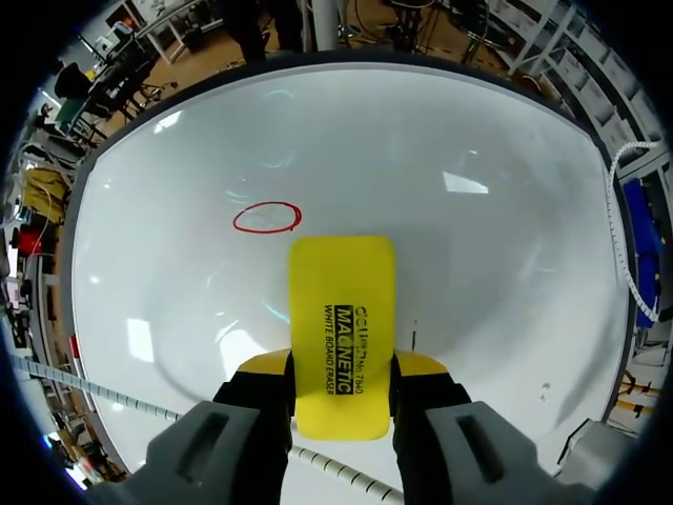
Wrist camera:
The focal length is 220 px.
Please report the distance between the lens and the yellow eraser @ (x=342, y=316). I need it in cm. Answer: 9.0 cm
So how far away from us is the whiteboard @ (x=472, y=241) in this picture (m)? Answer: 0.126 m
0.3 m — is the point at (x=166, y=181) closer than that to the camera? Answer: yes
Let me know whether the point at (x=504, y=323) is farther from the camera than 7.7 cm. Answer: yes
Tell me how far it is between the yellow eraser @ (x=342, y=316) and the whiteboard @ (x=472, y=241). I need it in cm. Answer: 9.8 cm
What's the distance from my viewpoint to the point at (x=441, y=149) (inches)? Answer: 5.3 in
